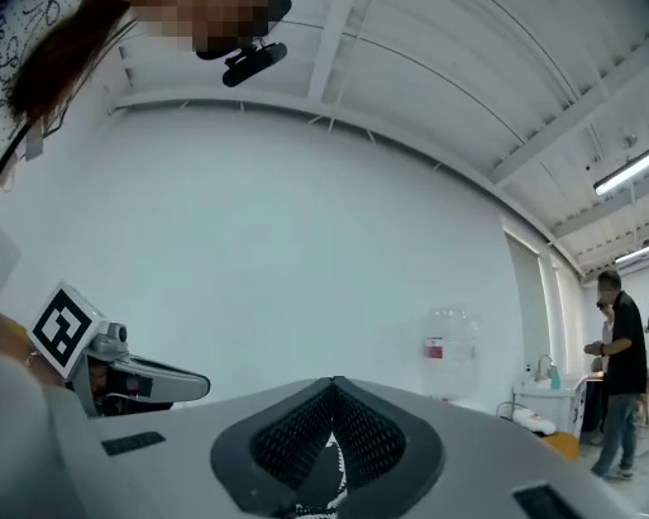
(1) From the camera, how far is point (x=468, y=277)? Use millimetres.
Solution: Its depth is about 1180 mm.
(2) What distance separates point (x=432, y=333) from the camera? Use millimetres.
Solution: It's roughly 817 mm from the lens.
(3) Is it point (x=416, y=243) or point (x=230, y=304) that's closer to the camera?
Solution: I'd say point (x=230, y=304).
(4) Need depth of point (x=233, y=260) from the camera. Use millimetres.
Solution: About 868 mm.
(5) So how far is point (x=253, y=263) from point (x=230, y=304)? Use millimetres.
Solution: roughly 214 mm
